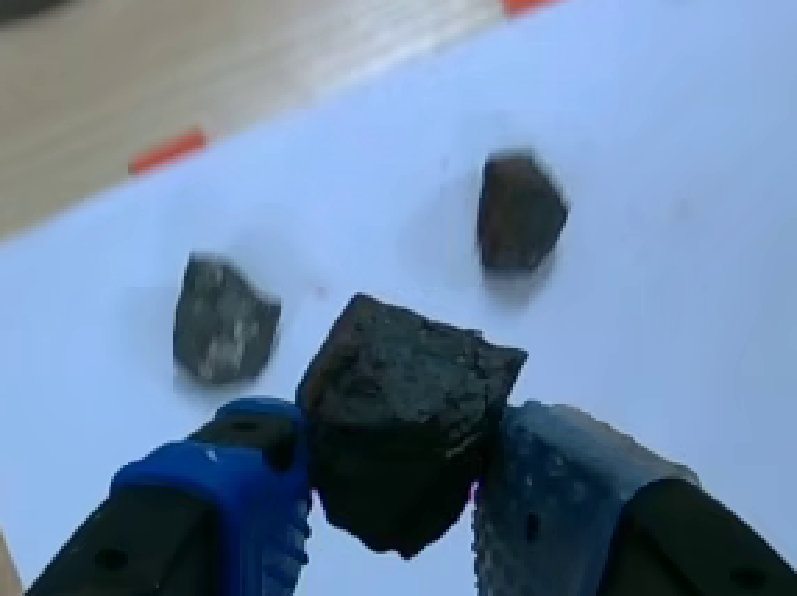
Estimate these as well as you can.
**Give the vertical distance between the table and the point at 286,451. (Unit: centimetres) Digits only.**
11.9

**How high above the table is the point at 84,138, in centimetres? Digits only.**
0.0

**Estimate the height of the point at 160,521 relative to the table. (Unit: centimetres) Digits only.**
13.5

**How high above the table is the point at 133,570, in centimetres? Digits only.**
14.1

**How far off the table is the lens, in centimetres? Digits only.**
23.8

